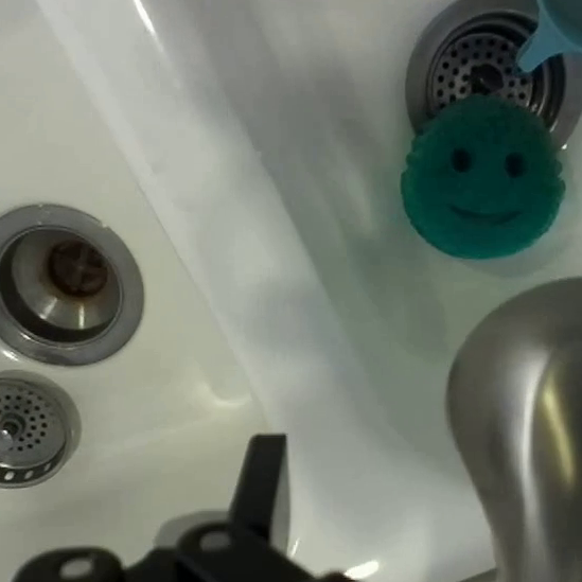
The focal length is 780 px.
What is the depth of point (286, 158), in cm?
40.7
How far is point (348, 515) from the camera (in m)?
0.39
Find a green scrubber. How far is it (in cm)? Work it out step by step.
Pixel: (480, 174)
Edge pixels: (456, 255), (512, 104)
Span in the image = sqrt((512 - 456)^2 + (255 - 104)^2) = 161 px
Actual span ≈ 9.6 cm
Depth = focal length * actual span / span in the image = 780 * 9.6 / 161 = 46.5 cm
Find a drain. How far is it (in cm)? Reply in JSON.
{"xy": [461, 65], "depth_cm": 48.1}
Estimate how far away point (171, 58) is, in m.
0.31
